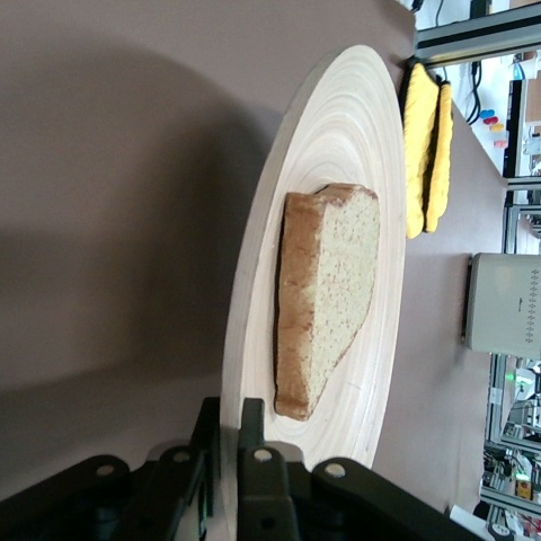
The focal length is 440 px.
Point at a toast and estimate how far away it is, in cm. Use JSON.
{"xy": [329, 283], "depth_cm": 21.4}
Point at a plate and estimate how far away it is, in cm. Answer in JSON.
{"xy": [346, 148], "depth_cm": 25.2}
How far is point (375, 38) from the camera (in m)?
0.489
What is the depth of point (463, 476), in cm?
127.9
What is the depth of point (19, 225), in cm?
18.4
